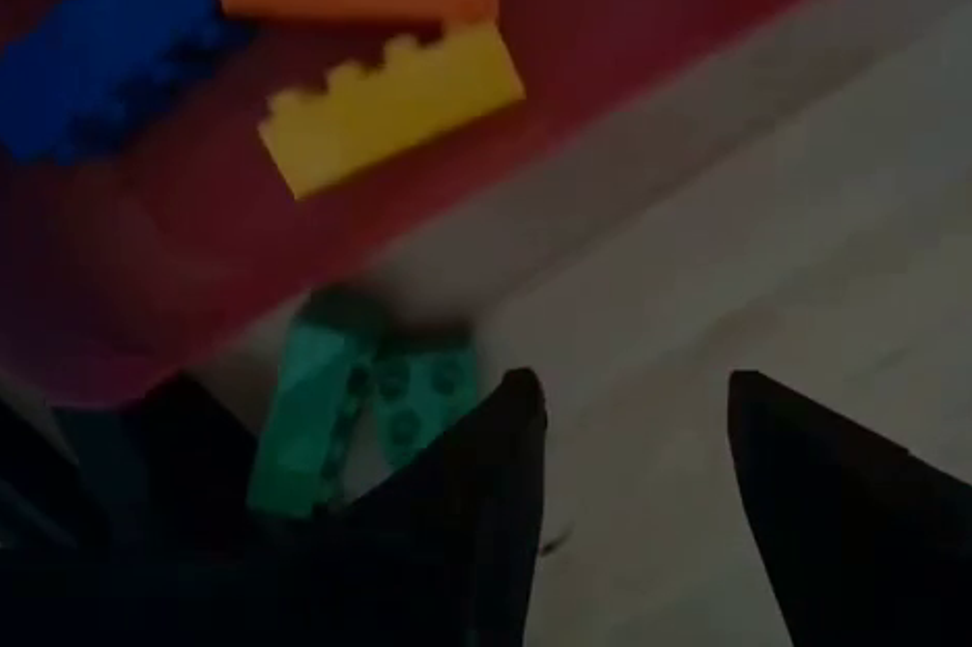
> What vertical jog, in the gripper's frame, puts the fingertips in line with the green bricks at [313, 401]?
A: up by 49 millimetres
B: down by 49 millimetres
B
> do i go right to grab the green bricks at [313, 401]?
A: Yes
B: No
B
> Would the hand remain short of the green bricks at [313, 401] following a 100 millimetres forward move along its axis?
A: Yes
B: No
B
